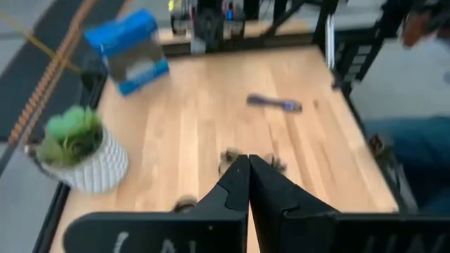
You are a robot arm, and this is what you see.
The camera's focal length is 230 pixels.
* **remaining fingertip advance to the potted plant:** 11.3 inches.
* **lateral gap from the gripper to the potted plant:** 11.3 inches to the left.
